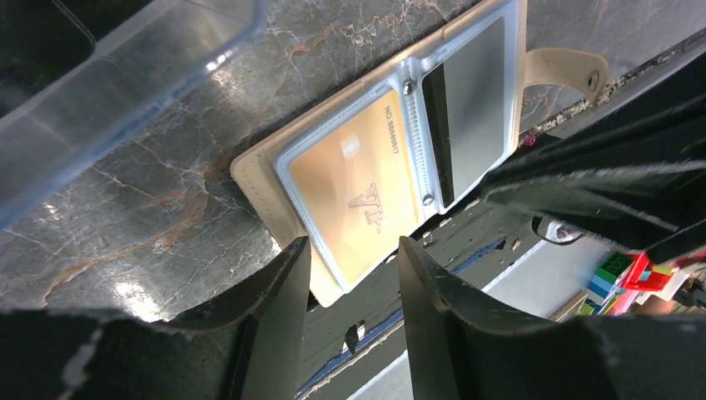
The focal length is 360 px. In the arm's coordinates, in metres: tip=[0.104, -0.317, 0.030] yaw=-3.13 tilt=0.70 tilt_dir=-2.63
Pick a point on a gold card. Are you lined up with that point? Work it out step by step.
Gold card: at (357, 176)
Spot straight below the gripper: (332, 227)
Error right in the image: about 0.013 m
Error up in the image: about 0.022 m
Image right, in the arm's axes = (cos(yaw), sin(yaw)) = (cos(-3.13), sin(-3.13)) = (-1.000, -0.012)
Image up, in the arm's axes = (-sin(yaw), cos(yaw)) = (0.012, -1.000)
Move = error right * image right + error up * image up = 0.013 * (-1.000, -0.012) + 0.022 * (0.012, -1.000) = (-0.013, -0.022) m
Target = tip + move = (0.104, -0.317) + (-0.013, -0.022) = (0.091, -0.339) m
Distance to move = sqrt((-0.013)^2 + (-0.022)^2) = 0.026 m
Lined up (within 0.02 m)? 0.026 >= 0.02, so no
